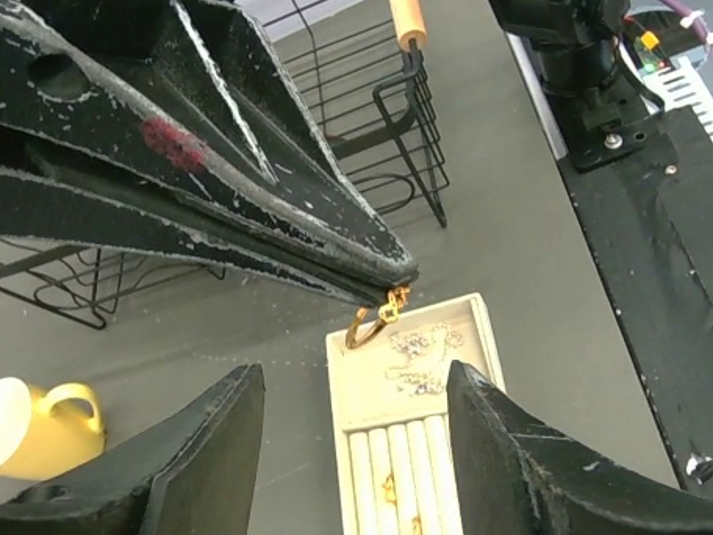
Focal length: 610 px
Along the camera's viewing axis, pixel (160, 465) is three inches out.
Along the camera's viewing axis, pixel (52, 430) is twenty inches out.
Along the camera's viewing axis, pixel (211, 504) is four inches out.
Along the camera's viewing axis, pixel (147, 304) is twenty-six inches out.
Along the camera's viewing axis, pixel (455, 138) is twenty-three inches out.
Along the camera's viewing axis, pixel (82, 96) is four inches out.
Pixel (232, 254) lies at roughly five inches from the camera.
